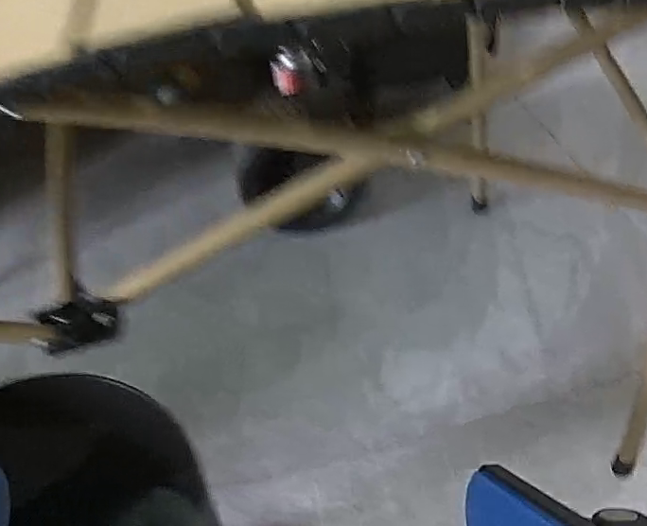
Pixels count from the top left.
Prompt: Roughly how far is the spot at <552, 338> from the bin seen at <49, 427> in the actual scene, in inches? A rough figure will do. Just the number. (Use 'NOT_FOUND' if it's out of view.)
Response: 21

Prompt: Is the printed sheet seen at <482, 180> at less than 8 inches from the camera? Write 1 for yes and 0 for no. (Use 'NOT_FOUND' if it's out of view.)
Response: NOT_FOUND

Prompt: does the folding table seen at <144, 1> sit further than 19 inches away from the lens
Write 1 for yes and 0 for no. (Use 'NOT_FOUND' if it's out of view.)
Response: 0

